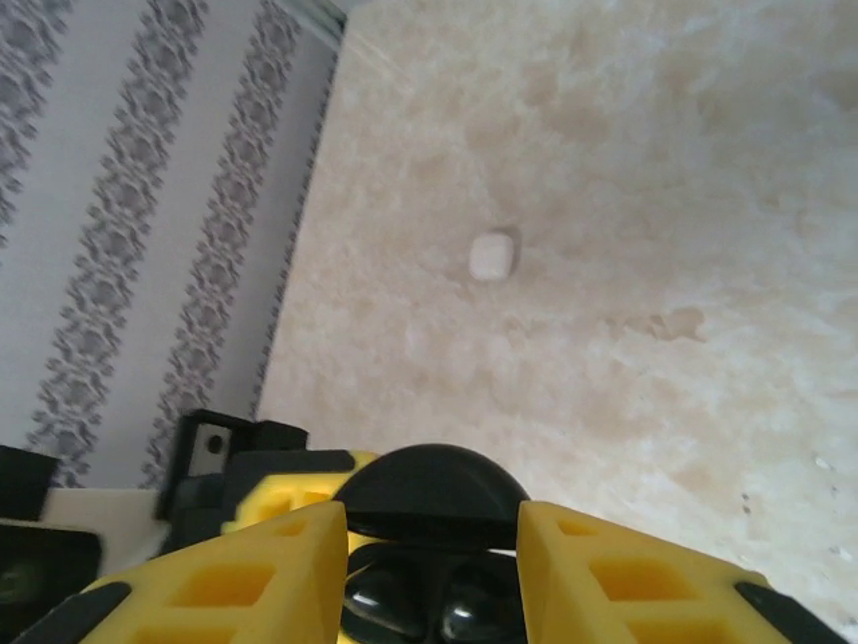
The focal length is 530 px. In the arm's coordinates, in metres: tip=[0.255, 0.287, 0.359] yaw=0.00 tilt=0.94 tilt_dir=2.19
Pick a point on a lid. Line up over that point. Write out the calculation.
Lid: pixel (429, 487)
Where the gripper would land: (450, 524)
Gap right in the image ≈ -0.004 m
Gap up in the image ≈ 0.006 m
Image right, in the arm's axes = (cos(yaw), sin(yaw)) = (cos(0.00), sin(0.00)) = (1.000, 0.000)
Image up, in the arm's axes = (-sin(yaw), cos(yaw)) = (0.000, 1.000)
Move = gap right · image right + gap up · image up = -0.004 · (1.000, 0.000) + 0.006 · (0.000, 1.000) = (-0.004, 0.006) m
New position = tip + move = (0.255, 0.287) + (-0.004, 0.006) = (0.251, 0.293) m
Length of the move = √((-0.004)² + 0.006²) = 0.007 m
Lined up before moving (within 0.02 m)? 0.007 < 0.02, so yes
